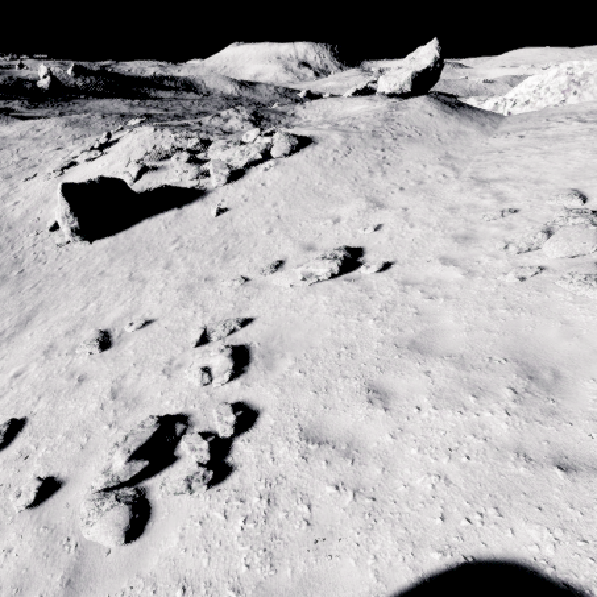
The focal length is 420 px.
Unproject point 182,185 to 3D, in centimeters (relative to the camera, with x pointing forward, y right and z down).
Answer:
(1925, -522, -506)

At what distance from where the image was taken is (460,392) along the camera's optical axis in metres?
5.49

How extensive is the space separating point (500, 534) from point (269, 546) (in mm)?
2317

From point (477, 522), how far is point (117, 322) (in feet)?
30.3

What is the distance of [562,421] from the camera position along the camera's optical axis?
15.3 ft

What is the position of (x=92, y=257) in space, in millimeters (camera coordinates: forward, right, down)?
(15634, -7559, -1472)

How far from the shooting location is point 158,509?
17.2 feet

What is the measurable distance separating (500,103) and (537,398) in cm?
2239

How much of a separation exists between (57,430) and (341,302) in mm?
5750

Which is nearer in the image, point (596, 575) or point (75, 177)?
point (596, 575)

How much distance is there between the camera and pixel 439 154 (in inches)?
649

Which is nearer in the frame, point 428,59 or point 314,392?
point 314,392

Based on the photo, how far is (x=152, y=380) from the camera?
7913 millimetres

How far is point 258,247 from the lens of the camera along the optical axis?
42.3 feet

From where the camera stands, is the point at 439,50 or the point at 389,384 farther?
the point at 439,50

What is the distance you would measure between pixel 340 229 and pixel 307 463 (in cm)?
820

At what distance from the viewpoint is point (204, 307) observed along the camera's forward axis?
10118mm

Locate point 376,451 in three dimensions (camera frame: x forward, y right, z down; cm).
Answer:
(510, 95, 189)

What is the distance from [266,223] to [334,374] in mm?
8722

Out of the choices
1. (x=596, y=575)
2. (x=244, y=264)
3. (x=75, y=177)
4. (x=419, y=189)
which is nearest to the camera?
(x=596, y=575)

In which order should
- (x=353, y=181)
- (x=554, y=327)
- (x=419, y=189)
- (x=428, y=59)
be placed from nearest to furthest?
(x=554, y=327), (x=419, y=189), (x=353, y=181), (x=428, y=59)

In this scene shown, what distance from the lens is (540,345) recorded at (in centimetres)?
579

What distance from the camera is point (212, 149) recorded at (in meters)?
20.8
